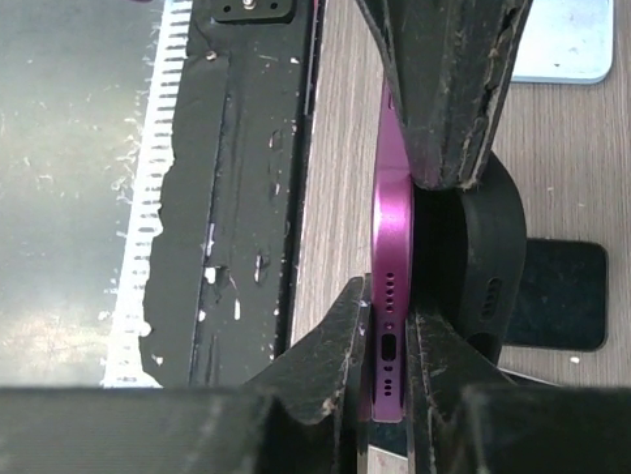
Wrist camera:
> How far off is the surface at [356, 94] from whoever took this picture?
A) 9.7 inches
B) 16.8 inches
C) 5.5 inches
B)
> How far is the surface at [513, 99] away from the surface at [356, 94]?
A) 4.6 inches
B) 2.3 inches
A)
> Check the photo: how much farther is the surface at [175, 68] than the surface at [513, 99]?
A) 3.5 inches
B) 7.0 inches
A)
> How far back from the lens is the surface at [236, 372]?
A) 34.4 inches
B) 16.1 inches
B)
